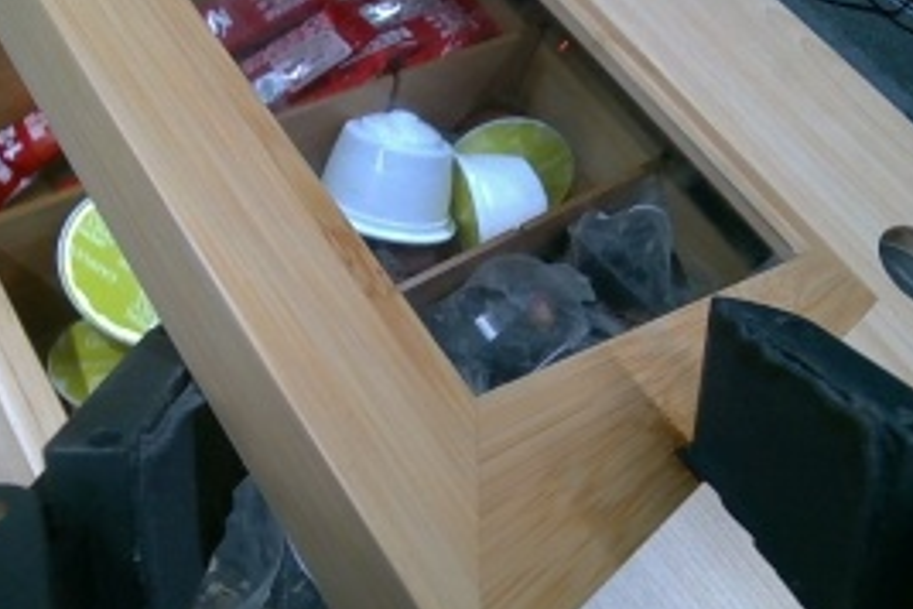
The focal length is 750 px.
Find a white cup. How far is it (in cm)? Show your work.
Pixel: (388, 165)
Edges: (388, 114), (388, 241)
Span in the image = 241 - 114 = 127 px
True span ≈ 4.2 cm
Depth = focal length * true span / span in the image = 750 * 4.2 / 127 = 24.8 cm
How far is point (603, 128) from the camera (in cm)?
27.4
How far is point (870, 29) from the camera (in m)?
1.592
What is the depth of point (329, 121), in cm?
24.7
